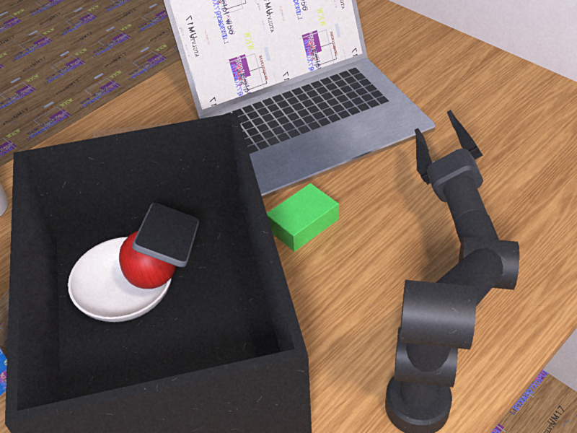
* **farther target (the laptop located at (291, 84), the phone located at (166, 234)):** the laptop
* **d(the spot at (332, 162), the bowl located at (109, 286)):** 392 mm
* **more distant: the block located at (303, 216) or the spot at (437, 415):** the block located at (303, 216)
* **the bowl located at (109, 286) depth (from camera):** 1031 mm
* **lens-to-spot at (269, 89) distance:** 1302 mm
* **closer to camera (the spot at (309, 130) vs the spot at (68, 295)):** the spot at (68, 295)
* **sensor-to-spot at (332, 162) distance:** 1173 mm
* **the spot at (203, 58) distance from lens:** 1240 mm
